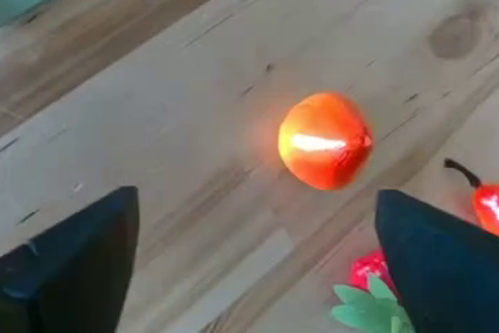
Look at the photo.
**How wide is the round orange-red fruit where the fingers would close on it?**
It's about 28 mm across.

